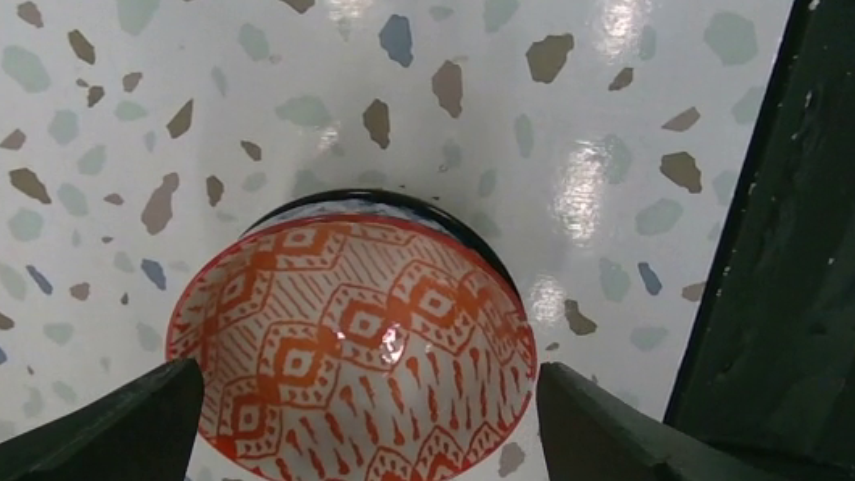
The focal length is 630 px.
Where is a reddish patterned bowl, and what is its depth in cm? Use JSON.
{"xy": [362, 346], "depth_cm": 23.0}
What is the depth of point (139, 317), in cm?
29.4
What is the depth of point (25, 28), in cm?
24.8
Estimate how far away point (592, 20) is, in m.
0.23
